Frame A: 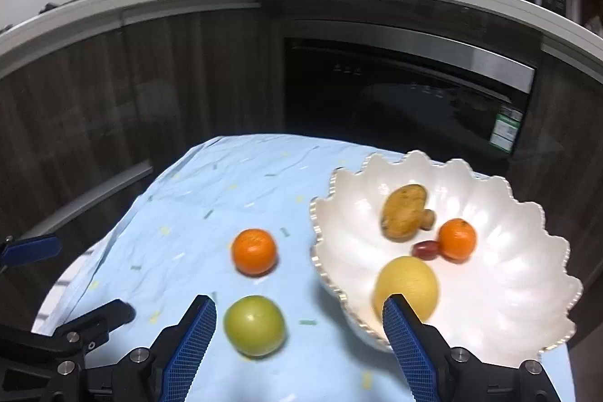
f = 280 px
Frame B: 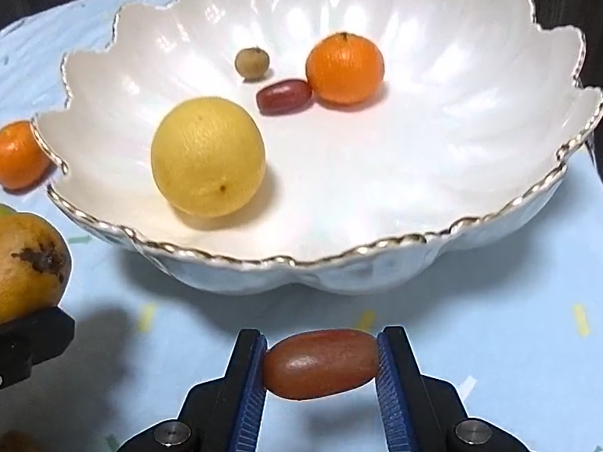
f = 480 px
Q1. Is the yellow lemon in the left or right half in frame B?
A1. left

